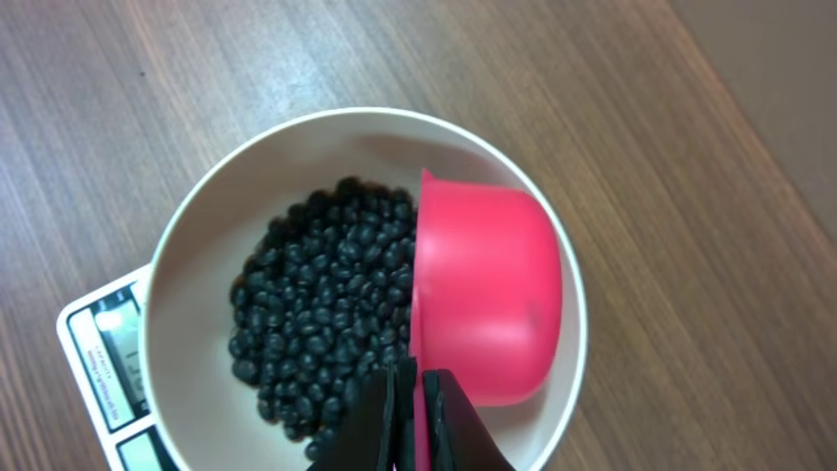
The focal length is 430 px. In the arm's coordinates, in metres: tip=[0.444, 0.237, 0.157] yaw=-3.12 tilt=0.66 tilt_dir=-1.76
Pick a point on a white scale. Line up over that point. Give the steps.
White scale: at (97, 326)
Where the gripper would land: (413, 390)
Offset right in the picture ≈ -0.149 m
Offset up in the picture ≈ 0.013 m
Picture right, in the arm's axes = (cos(yaw), sin(yaw)) = (cos(-3.12), sin(-3.12)) = (-1.000, -0.022)
Picture up, in the arm's axes = (-sin(yaw), cos(yaw)) = (0.022, -1.000)
Move = offset right * picture right + offset up * picture up = -0.149 * (-1.000, -0.022) + 0.013 * (0.022, -1.000) = (0.149, -0.010) m
Goal = tip + move = (0.444, 0.237) + (0.149, -0.010) = (0.593, 0.227) m
Distance to move = sqrt(0.149^2 + (-0.010)^2) = 0.149 m
Lined up before the move (within 0.02 m)? 0.149 >= 0.02, so no
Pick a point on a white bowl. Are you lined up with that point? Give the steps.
White bowl: at (373, 143)
Where the gripper would land: (413, 390)
Offset right in the picture ≈ -0.006 m
Offset up in the picture ≈ 0.096 m
Picture right, in the arm's axes = (cos(yaw), sin(yaw)) = (cos(-3.12), sin(-3.12)) = (-1.000, -0.022)
Picture up, in the arm's axes = (-sin(yaw), cos(yaw)) = (0.022, -1.000)
Move = offset right * picture right + offset up * picture up = -0.006 * (-1.000, -0.022) + 0.096 * (0.022, -1.000) = (0.008, -0.096) m
Goal = tip + move = (0.444, 0.237) + (0.008, -0.096) = (0.452, 0.141) m
Distance to move = sqrt(0.008^2 + (-0.096)^2) = 0.096 m
Lined up (within 0.02 m)? 0.096 >= 0.02, so no
